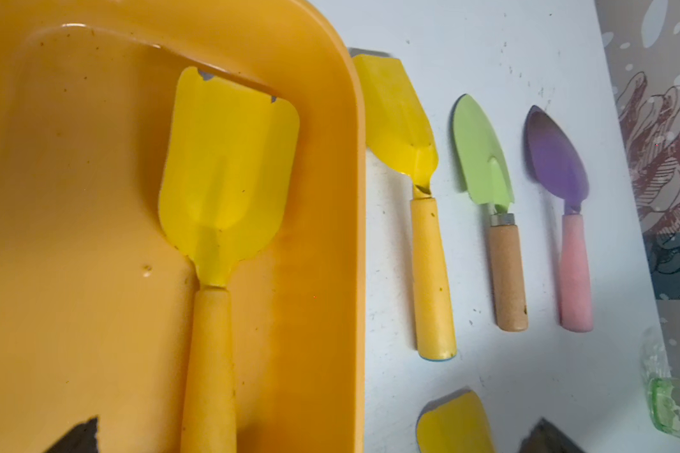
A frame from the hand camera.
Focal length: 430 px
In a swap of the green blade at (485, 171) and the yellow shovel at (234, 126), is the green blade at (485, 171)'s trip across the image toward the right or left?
left
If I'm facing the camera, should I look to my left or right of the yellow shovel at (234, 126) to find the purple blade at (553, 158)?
left
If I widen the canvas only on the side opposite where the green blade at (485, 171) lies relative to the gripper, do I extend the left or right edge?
left
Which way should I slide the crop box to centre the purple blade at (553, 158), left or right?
right
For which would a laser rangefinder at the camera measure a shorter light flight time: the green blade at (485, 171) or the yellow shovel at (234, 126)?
the yellow shovel
